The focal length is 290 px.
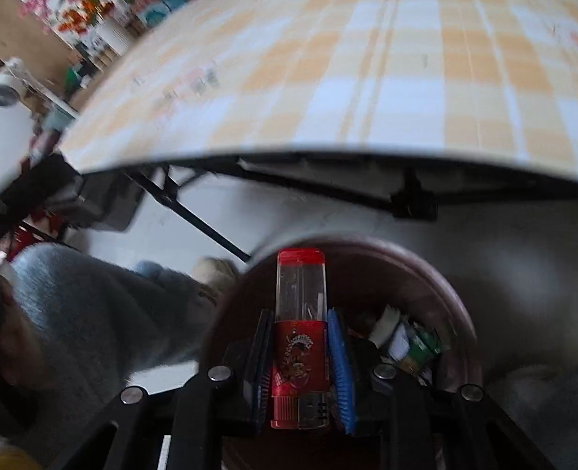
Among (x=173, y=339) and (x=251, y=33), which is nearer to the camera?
(x=251, y=33)

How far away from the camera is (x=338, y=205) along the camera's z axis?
0.68 m

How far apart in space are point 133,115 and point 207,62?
3.34 inches

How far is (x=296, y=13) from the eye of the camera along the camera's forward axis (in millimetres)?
177

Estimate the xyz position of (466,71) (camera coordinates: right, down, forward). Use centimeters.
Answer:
(7.2, -6.9, 8.9)

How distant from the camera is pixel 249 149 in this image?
0.12m

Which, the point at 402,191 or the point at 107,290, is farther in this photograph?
the point at 107,290

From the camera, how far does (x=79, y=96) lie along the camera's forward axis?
111.8 centimetres

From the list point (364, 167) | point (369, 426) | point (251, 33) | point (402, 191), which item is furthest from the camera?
point (402, 191)

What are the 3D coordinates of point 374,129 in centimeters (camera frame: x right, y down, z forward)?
(3.0, -3.8, 9.5)

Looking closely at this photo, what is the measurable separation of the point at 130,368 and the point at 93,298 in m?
0.11

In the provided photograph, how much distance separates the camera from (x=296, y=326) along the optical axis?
0.12 m

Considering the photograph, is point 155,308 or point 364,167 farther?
point 155,308

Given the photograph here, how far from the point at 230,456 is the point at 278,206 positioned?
0.61m

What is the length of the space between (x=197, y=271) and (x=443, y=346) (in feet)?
1.90

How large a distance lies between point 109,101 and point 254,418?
436 millimetres

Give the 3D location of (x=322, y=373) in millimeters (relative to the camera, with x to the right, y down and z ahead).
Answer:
(13, 55, 106)

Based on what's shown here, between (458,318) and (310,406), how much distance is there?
146 mm

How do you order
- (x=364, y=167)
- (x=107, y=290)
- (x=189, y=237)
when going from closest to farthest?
(x=364, y=167) → (x=107, y=290) → (x=189, y=237)

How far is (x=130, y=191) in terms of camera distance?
1.03 m

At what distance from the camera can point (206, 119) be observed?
14.8 cm

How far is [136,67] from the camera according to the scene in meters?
0.35

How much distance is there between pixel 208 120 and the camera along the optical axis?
0.15 meters
